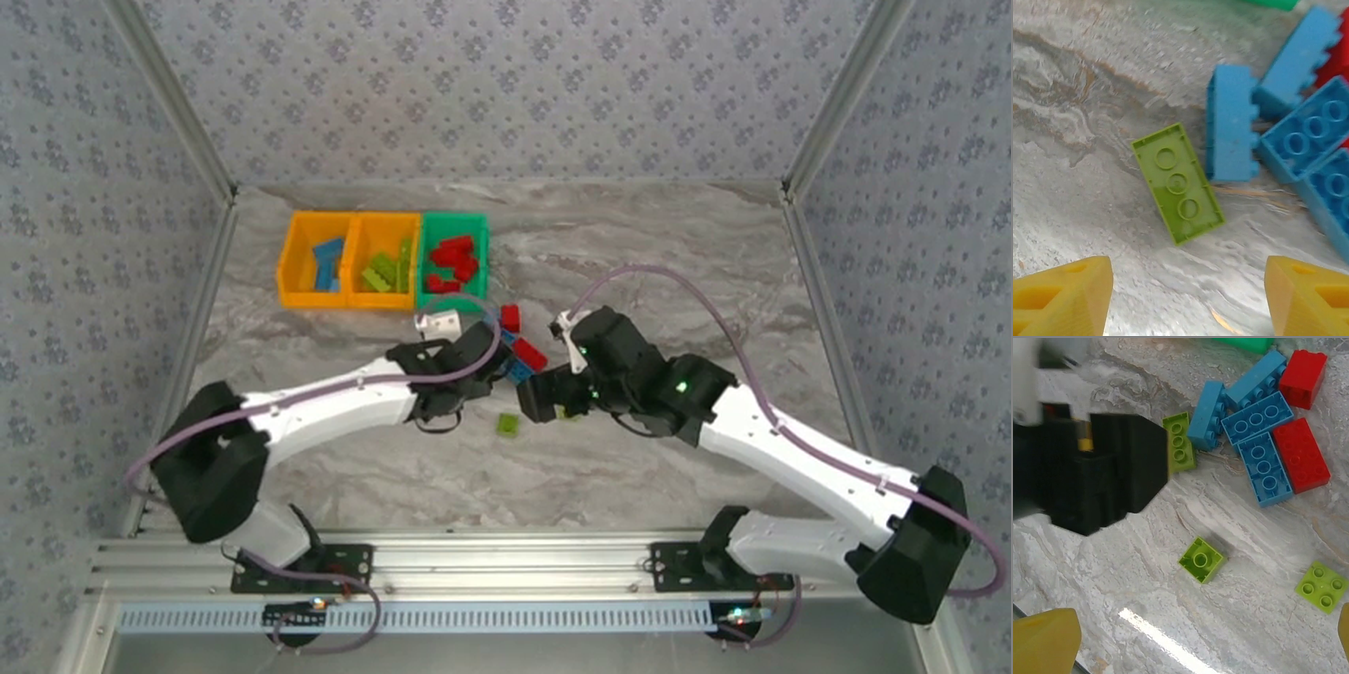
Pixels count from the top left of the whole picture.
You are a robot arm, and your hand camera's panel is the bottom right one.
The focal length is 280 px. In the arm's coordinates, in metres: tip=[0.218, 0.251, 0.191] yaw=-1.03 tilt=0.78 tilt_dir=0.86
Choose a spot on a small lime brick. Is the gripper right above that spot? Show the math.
Small lime brick: at (1202, 560)
Where the gripper would land: (1265, 603)
Gap right in the picture ≈ -0.053 m
Gap up in the picture ≈ 0.040 m
Picture right, in the arm's axes = (cos(yaw), sin(yaw)) = (cos(-1.03), sin(-1.03)) = (0.515, -0.857)
Picture up, in the arm's axes = (-sin(yaw), cos(yaw)) = (0.857, 0.515)
Move = gap right × picture right + gap up × picture up = -0.053 × (0.515, -0.857) + 0.040 × (0.857, 0.515) = (0.007, 0.066) m
Target = tip + move = (0.218, 0.251) + (0.007, 0.066) = (0.225, 0.317) m
Distance to move = √(0.007² + 0.066²) = 0.066 m
Lined up (within 0.02 m)? 0.066 ≥ 0.02, so no
